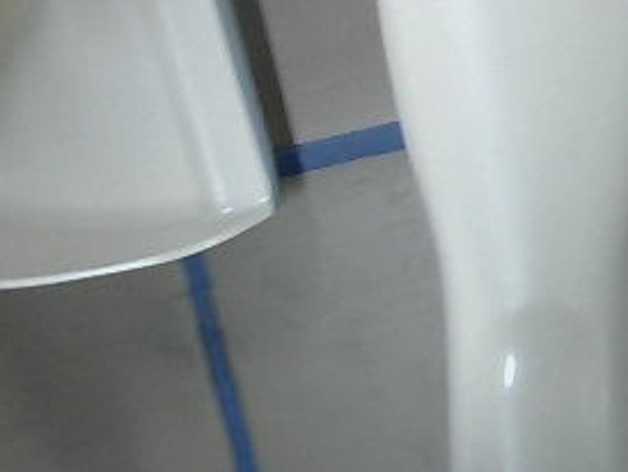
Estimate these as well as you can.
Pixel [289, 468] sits 40.3 cm from the camera.
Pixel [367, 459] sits 39.2 cm from the camera.
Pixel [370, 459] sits 39.1 cm from the camera.
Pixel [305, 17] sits 36.4 cm from the camera.
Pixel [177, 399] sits 41.2 cm from the camera.
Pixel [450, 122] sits 14.2 cm from the camera.
